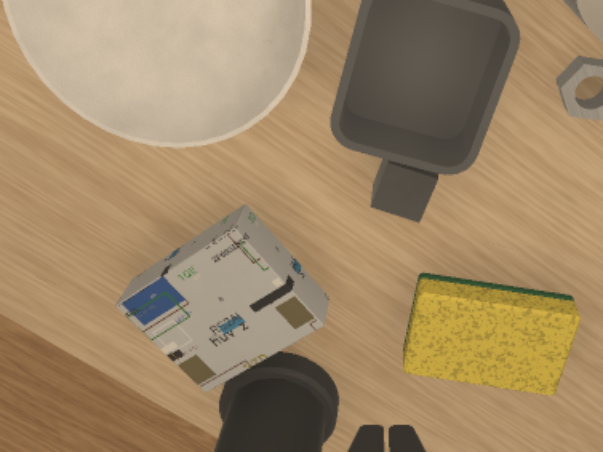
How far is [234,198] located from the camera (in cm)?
46.9

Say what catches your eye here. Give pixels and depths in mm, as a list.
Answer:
- cube (402,189): 411 mm
- nut (595,103): 389 mm
- sponge (490,334): 464 mm
- box (226,301): 471 mm
- tray (424,71): 402 mm

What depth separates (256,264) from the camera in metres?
0.45

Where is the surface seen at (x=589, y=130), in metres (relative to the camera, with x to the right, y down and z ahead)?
(0.177, -0.059, 0.408)

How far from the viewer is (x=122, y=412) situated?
75.4 centimetres

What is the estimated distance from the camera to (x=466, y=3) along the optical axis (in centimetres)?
33.9

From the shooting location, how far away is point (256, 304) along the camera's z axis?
1.538 ft

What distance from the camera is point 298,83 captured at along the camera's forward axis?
0.42m

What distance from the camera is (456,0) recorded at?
339mm

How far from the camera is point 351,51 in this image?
362mm
